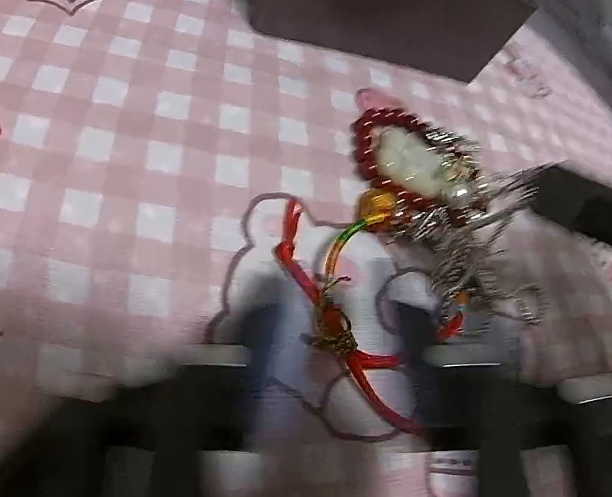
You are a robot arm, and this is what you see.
Operator: Please report the distance between the lens and point (48,280).
Robot: About 10.8 centimeters
Operator: Please report the distance between the lens and the pink checked bedspread at pixel (48,148).
Robot: About 12.2 centimeters
Operator: Please report the distance between the lens and point (371,1).
Robot: About 17.4 centimeters
Operator: Please report the distance between the lens and point (564,54).
Robot: About 88.8 centimeters
Operator: Please report the distance between the lens and point (367,487).
Robot: About 11.9 centimeters
Operator: Please report the distance between the lens and point (374,442).
Robot: About 12.6 centimeters
